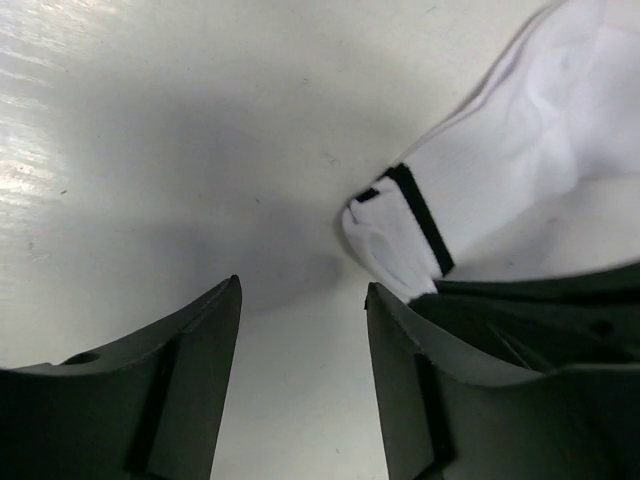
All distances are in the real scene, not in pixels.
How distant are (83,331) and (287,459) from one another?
138 mm

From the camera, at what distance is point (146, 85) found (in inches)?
4.91

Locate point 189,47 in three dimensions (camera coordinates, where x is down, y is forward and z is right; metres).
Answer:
(-0.063, 0.126, -0.042)

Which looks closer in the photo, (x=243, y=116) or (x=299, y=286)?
(x=243, y=116)

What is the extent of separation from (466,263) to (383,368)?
0.415 feet

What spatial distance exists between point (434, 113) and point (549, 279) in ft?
0.303

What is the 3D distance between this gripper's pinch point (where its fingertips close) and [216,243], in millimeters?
39

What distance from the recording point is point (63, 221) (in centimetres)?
12.9

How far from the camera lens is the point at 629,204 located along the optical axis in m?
0.275

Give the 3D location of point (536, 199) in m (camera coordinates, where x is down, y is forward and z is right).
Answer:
(-0.025, 0.229, 0.128)

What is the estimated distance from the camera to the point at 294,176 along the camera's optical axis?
0.158 m

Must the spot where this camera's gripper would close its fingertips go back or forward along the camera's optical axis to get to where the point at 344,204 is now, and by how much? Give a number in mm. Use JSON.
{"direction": "forward", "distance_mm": 24}

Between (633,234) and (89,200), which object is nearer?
(89,200)

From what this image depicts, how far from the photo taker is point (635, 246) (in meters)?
0.302

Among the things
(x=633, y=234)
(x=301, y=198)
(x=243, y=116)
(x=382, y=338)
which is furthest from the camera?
(x=633, y=234)

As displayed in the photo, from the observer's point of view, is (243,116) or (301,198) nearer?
(243,116)

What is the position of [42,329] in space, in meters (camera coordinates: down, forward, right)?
(0.031, 0.139, -0.099)

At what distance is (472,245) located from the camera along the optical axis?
0.719 feet

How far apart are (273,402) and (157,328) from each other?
0.406ft

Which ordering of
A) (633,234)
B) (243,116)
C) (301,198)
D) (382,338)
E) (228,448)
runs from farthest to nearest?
(633,234), (228,448), (301,198), (243,116), (382,338)

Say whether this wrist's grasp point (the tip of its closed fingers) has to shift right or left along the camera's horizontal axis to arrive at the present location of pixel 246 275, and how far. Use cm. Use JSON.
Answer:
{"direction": "left", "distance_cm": 2.5}

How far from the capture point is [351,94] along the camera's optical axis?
0.510 feet

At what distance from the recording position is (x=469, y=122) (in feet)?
0.609

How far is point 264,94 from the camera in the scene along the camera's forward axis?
5.56 inches

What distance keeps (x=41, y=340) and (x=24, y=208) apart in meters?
0.050

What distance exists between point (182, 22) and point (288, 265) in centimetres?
9.9

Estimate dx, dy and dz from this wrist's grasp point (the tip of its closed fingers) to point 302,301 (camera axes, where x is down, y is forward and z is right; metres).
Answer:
(0.010, 0.034, -0.002)
